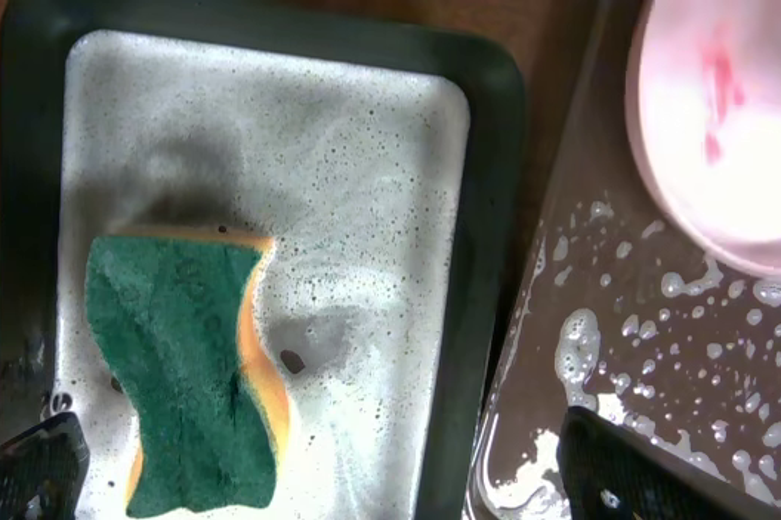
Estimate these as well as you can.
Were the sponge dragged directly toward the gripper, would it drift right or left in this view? Right
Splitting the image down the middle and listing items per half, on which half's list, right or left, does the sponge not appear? Right
